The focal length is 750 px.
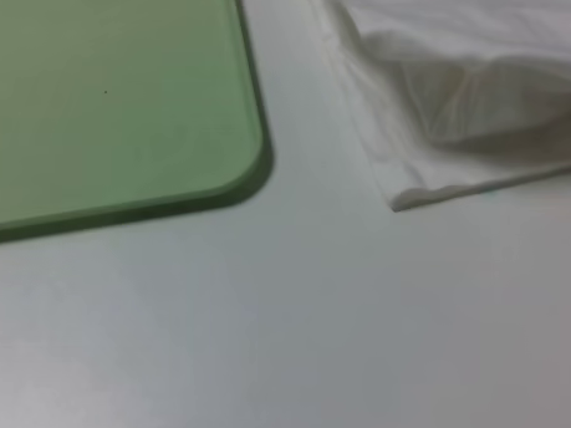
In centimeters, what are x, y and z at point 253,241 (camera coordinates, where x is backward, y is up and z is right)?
(-39.2, -1.5, -1.7)

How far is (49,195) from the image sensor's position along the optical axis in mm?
404

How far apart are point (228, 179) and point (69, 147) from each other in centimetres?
9.3

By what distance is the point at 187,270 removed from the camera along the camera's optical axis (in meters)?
0.38

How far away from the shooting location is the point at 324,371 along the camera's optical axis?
0.36 metres

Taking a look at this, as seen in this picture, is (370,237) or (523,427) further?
(370,237)

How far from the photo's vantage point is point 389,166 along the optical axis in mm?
402

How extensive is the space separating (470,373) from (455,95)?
0.434ft

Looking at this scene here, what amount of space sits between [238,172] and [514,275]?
150mm

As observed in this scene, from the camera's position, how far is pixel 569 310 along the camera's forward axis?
0.37 meters

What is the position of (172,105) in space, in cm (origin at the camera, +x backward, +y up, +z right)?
(-43.3, 6.3, -6.5)

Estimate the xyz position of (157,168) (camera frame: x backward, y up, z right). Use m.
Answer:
(-0.412, 0.025, -0.071)

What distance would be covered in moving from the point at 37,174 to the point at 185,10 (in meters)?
0.14

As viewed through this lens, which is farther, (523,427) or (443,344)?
(443,344)

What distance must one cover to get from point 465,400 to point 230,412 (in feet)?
0.35

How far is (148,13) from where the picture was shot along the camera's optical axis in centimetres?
46.7

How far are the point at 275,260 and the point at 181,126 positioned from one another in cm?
9.9

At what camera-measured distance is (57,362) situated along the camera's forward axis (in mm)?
362

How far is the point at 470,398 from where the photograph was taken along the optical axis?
0.35m

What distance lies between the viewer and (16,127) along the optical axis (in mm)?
426
